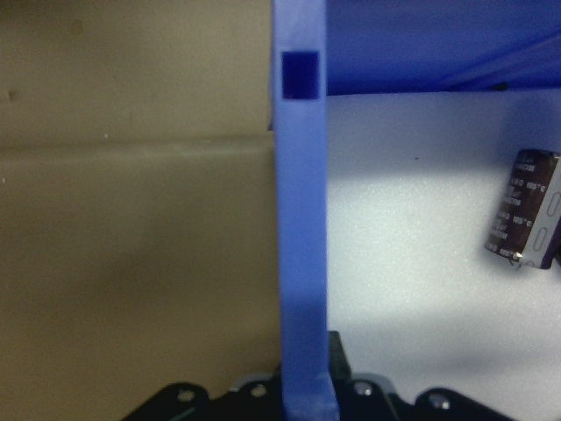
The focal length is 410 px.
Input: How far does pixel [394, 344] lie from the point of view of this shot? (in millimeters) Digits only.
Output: 249
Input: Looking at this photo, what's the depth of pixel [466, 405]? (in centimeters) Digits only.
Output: 10.9
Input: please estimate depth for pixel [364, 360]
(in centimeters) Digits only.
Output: 24.8
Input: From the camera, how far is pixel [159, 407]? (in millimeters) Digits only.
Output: 106
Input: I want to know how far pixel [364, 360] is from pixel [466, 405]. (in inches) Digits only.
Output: 5.7
